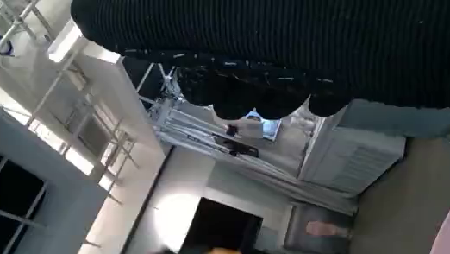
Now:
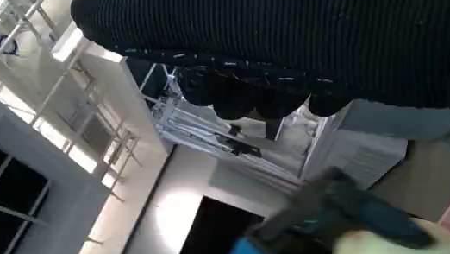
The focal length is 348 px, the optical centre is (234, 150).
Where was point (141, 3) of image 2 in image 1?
moved
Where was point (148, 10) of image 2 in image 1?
moved
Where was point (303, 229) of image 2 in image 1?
moved
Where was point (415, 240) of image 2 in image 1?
moved
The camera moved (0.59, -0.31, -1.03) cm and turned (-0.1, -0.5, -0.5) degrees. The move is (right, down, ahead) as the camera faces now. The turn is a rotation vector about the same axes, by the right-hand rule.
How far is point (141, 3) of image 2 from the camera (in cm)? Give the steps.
Match in image 1: it moved, so can't triangulate
Depth ≈ 13.1 cm
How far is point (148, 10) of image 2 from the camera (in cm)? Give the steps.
Match in image 1: it moved, so can't triangulate
Depth ≈ 13.1 cm
